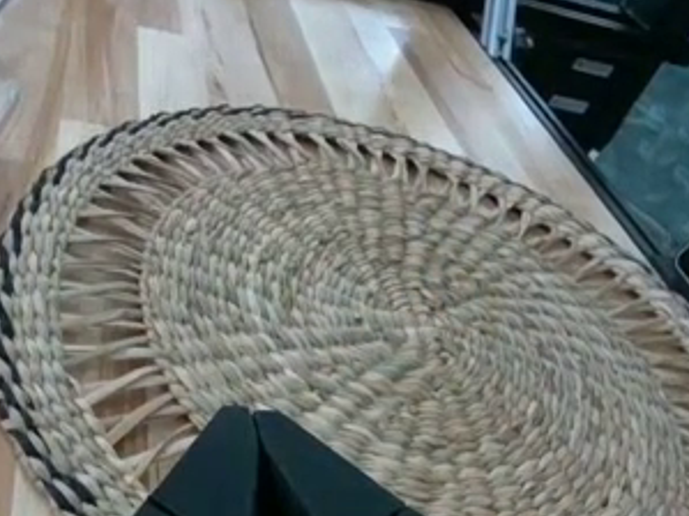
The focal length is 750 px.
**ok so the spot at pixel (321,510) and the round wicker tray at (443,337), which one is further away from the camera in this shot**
round wicker tray at (443,337)

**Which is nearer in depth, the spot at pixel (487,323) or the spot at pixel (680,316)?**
spot at pixel (487,323)

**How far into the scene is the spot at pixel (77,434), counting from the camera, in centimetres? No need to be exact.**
24

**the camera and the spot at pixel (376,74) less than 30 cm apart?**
No

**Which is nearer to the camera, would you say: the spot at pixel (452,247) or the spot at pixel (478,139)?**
spot at pixel (452,247)

